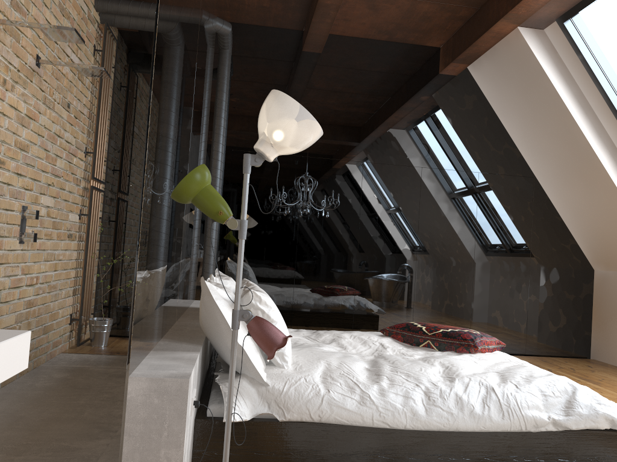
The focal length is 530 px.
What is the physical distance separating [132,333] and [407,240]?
4.33 m

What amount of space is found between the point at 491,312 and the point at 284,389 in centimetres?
410

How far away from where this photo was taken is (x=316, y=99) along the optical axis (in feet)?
18.9

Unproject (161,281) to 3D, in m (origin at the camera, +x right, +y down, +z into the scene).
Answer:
(-0.68, 0.24, 2.47)

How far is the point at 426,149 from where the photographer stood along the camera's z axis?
19.3 ft

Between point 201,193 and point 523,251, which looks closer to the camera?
point 201,193

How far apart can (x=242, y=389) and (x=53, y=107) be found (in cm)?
265

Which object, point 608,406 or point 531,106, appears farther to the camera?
point 531,106

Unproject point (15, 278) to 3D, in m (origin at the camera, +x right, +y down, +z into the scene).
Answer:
(-1.87, 0.31, 3.42)

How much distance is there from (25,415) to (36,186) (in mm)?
1559

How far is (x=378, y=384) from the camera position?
8.35 feet

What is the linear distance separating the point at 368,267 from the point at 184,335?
325cm

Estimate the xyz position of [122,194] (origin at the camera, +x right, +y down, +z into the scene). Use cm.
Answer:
(-190, -37, 546)

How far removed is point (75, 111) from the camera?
4.35m

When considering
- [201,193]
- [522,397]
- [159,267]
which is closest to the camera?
[201,193]

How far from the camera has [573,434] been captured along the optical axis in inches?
102

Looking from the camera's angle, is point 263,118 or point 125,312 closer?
point 263,118

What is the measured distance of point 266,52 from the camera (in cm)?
570

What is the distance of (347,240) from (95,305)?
8.55 ft

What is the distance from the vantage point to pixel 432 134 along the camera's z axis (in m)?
5.91

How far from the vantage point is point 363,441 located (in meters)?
2.45

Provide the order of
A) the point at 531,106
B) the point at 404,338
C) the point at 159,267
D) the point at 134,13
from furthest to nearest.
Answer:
the point at 531,106 → the point at 134,13 → the point at 404,338 → the point at 159,267

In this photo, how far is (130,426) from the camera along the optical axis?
184 centimetres
